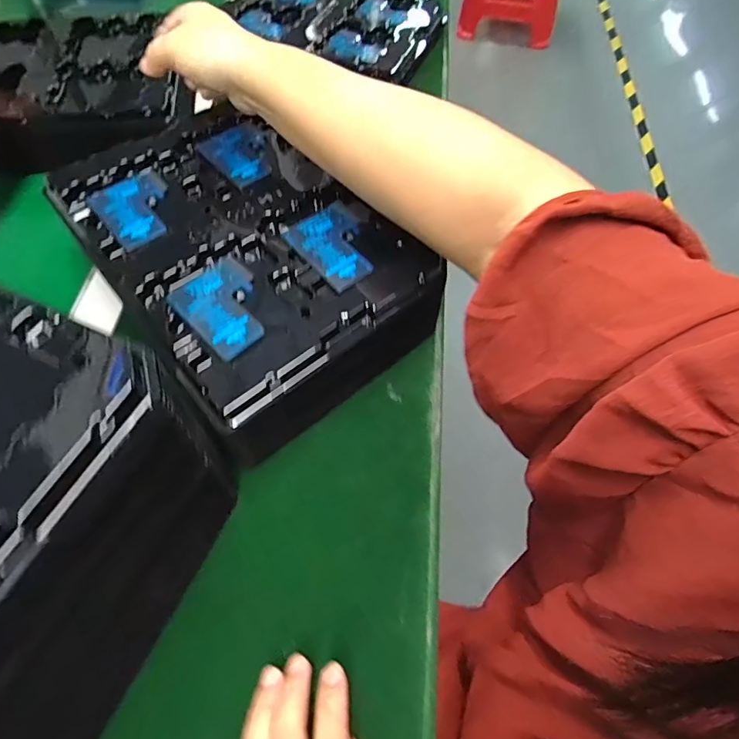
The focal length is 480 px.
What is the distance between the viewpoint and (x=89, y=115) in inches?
19.63

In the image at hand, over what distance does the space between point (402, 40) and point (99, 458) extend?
0.664 metres

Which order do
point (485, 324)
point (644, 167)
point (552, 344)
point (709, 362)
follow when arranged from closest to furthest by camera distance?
point (709, 362) → point (552, 344) → point (485, 324) → point (644, 167)

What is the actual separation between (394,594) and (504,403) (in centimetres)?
15.3

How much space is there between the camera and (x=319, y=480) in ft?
1.201

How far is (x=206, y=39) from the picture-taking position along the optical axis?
1.088 feet

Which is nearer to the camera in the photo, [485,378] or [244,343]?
[485,378]

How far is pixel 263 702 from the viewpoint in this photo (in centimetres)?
26.6

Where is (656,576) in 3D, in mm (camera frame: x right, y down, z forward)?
(123, 89, 208)

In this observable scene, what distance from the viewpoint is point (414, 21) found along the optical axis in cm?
66.6

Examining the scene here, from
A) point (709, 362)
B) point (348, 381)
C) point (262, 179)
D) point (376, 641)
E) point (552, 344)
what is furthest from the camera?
point (348, 381)

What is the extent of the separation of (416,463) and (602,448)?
182 mm

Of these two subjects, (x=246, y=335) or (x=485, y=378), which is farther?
(x=246, y=335)

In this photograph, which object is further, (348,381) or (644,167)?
(644,167)

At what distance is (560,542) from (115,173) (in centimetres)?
45.6

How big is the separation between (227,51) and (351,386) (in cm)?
31.6

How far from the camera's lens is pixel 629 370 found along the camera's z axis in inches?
8.71

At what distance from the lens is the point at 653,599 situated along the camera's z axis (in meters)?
0.208

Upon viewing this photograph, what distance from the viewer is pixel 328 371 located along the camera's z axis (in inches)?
20.27

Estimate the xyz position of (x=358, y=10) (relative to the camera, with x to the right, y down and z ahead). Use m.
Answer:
(-0.016, -0.516, 0.683)

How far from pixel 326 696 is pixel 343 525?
0.113 metres

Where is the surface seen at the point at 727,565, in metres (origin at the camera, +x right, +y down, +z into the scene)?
(0.134, 0.073, 0.181)

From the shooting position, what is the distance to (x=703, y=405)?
0.603 feet
